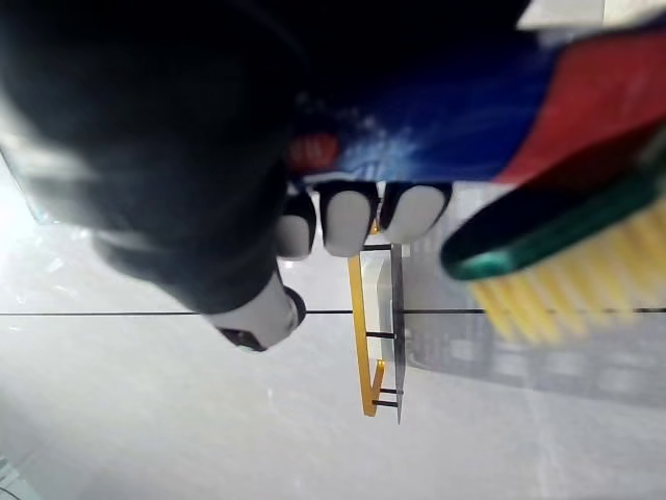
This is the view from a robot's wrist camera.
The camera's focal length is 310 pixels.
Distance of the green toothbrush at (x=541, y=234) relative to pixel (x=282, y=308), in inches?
Roughly 2.9 in.
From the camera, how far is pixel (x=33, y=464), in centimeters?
The depth is 111.9 cm.
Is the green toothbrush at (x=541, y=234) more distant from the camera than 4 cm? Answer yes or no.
yes
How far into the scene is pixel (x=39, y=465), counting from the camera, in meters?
It's 1.110 m away.
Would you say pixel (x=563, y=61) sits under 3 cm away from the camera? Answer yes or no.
no
